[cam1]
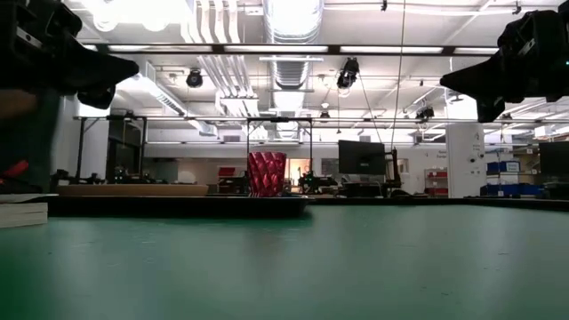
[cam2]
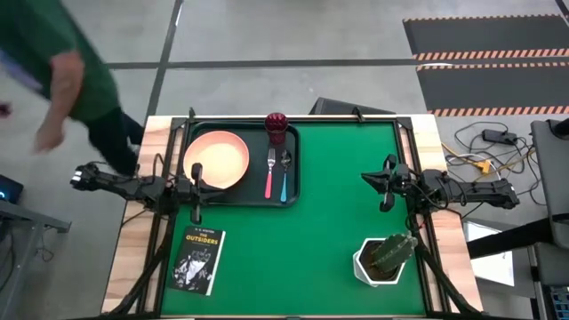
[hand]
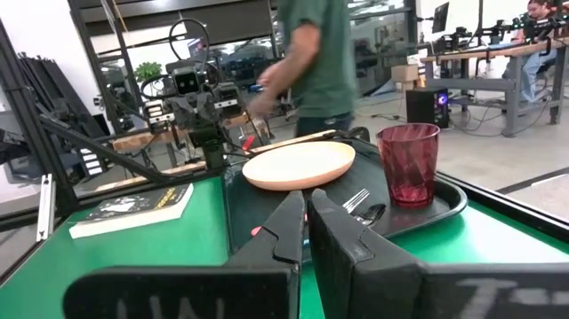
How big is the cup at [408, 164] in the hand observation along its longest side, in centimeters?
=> 13.0 cm
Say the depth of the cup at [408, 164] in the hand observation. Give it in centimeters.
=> 41.0 cm
